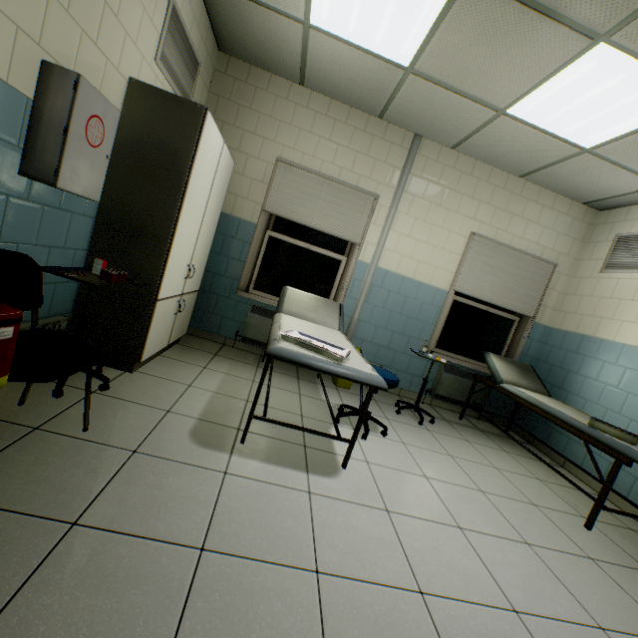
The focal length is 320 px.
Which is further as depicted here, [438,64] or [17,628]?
[438,64]

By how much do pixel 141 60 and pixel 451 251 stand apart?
379cm

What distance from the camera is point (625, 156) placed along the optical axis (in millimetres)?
3139

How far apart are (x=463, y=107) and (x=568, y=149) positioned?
1.20 metres

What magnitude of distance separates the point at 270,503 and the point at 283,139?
152 inches

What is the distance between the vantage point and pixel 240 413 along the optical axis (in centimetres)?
254

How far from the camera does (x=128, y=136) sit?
7.58 feet

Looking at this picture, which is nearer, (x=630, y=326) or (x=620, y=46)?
(x=620, y=46)

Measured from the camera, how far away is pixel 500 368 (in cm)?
409

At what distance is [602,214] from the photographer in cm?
433

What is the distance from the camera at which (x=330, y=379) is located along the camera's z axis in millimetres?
4223

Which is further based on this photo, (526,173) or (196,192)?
(526,173)

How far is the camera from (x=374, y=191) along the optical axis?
13.4ft

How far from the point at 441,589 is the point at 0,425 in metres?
2.31

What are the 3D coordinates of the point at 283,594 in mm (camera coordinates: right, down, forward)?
(-137, 1071, 1239)

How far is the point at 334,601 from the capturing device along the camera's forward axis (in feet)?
4.19

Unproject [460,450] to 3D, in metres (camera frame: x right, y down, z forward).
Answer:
(1.45, 1.35, 3.29)

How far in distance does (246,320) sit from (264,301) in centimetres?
33

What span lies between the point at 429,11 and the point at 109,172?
262 centimetres

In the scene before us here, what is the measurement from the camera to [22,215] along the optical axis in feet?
5.85

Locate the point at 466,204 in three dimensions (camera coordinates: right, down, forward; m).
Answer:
(1.94, -1.51, 4.22)

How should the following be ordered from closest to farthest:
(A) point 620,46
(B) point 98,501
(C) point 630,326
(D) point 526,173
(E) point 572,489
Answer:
1. (B) point 98,501
2. (A) point 620,46
3. (E) point 572,489
4. (C) point 630,326
5. (D) point 526,173

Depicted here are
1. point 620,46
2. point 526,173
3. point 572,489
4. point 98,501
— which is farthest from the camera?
point 526,173
